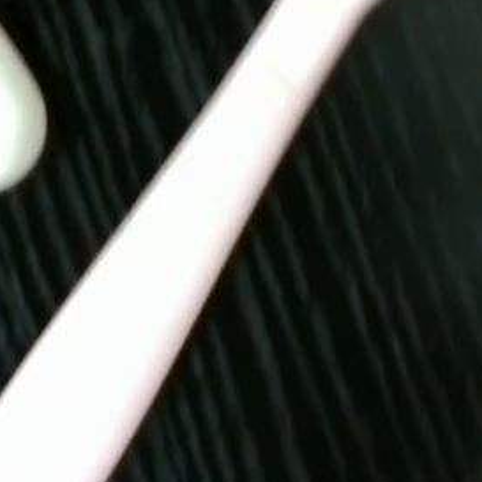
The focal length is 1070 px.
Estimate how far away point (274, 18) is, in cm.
17.6
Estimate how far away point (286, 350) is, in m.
0.18
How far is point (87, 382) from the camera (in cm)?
18.5
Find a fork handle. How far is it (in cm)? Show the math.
Position in the image: (52, 440)
Edge pixels: (122, 225), (212, 284)
Size in the image = √((212 - 122)² + (284 - 225)²) = 108 px
Actual size ≈ 1.8 cm
Distance = focal length × actual size / size in the image = 1070 × 1.8 / 108 = 17.8 cm
